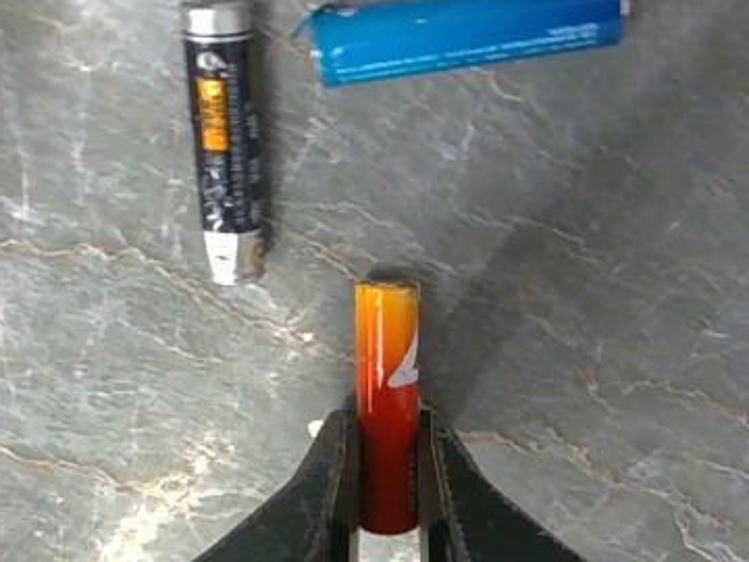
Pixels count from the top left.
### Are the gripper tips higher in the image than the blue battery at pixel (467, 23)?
No

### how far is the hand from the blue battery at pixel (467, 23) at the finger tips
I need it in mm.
73 mm

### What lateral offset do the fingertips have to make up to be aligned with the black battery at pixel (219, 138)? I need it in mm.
Left by 24 mm

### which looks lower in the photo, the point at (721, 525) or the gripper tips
The point at (721, 525)

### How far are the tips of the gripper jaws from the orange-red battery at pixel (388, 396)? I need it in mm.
15 mm

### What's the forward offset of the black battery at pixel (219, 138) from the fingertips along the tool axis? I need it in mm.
16 mm

